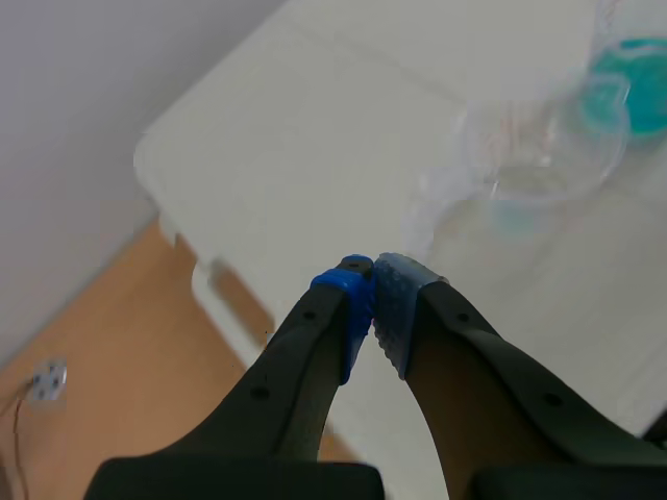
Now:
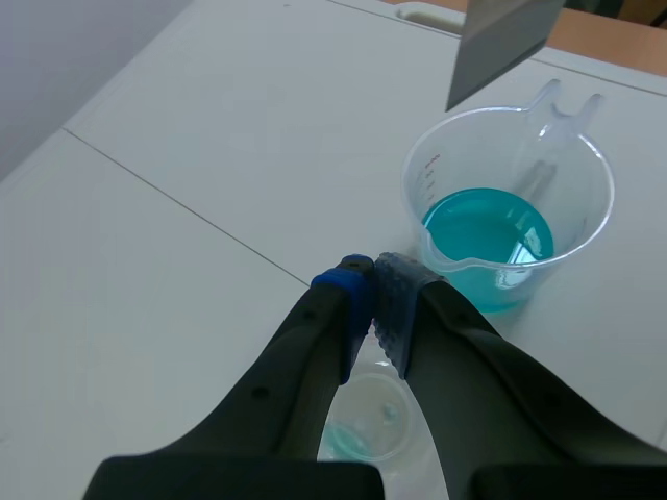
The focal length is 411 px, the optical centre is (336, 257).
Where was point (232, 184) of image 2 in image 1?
[423, 28]
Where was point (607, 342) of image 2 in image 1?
out of view
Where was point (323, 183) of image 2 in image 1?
[502, 28]
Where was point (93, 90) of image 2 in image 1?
out of view
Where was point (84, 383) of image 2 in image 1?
[302, 158]
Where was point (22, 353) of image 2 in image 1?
[254, 138]
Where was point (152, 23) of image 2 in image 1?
out of view
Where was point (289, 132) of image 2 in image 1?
out of view
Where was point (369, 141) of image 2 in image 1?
out of view
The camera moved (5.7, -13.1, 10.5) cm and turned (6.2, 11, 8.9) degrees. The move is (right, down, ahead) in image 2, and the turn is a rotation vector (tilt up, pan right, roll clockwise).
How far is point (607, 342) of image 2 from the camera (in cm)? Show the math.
Same point in image 1: out of view, so can't triangulate
Depth by eye: about 23.2 cm
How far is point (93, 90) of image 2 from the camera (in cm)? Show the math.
Same point in image 1: out of view, so can't triangulate
Depth by eye: about 54.0 cm
